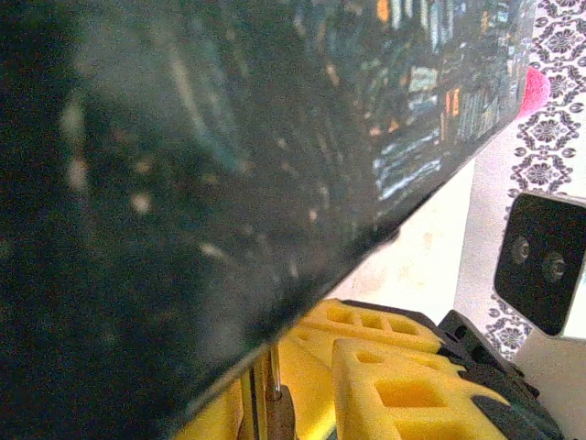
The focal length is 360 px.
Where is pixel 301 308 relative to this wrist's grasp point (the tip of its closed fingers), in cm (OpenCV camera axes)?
(0.2, -2.1, -3.7)

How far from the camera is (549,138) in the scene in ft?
1.614

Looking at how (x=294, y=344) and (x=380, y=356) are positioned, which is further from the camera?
(x=294, y=344)

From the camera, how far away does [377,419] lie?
57mm

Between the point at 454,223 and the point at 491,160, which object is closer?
the point at 454,223

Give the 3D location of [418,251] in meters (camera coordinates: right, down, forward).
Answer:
(0.124, 0.027, 0.339)

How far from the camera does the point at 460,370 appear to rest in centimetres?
10.8

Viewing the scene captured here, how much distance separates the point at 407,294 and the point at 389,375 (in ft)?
0.914

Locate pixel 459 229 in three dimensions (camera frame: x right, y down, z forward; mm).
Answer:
(221, 8, 460)

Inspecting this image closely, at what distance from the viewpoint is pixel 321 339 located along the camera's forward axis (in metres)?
0.109

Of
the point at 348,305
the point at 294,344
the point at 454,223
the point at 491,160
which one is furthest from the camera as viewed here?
the point at 491,160

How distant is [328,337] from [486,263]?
514 mm

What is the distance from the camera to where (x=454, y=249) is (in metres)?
0.456

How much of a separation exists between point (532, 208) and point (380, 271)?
15.0cm

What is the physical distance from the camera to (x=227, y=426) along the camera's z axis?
6.7cm

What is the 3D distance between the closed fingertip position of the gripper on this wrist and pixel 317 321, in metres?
0.025

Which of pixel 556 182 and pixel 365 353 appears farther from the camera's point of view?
pixel 556 182

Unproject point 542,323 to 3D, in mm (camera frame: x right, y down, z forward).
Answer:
(81, 32, 113)

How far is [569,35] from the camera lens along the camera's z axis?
1.577 feet

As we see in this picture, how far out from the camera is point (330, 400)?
9.4 centimetres

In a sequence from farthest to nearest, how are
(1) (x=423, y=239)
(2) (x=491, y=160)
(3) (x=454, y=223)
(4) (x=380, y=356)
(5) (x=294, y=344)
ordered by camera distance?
1. (2) (x=491, y=160)
2. (3) (x=454, y=223)
3. (1) (x=423, y=239)
4. (5) (x=294, y=344)
5. (4) (x=380, y=356)

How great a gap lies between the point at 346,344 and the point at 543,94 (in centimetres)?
21.2

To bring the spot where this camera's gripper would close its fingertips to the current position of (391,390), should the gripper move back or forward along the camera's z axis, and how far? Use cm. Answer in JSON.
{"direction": "back", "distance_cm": 2.2}

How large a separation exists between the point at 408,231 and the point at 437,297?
15.2cm

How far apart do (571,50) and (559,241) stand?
527mm

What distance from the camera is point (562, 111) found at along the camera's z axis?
0.484 m

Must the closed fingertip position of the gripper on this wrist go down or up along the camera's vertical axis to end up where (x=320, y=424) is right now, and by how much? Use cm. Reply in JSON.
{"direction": "down", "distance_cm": 1.7}
